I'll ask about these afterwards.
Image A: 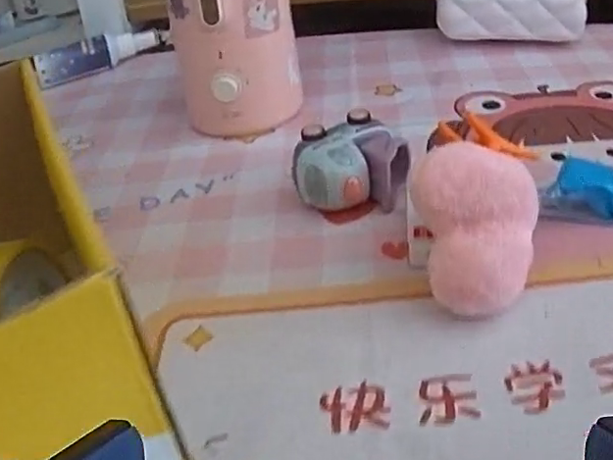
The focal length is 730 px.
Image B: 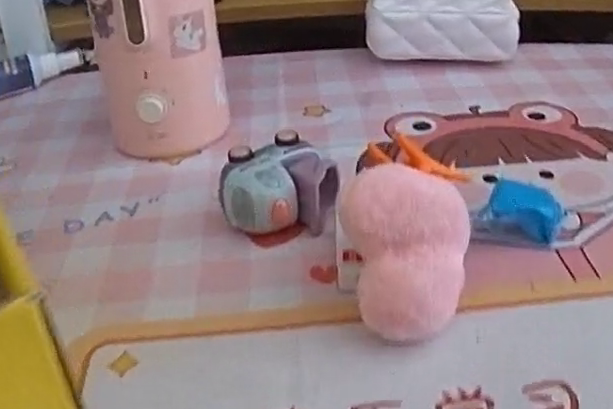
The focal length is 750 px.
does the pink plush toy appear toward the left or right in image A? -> right
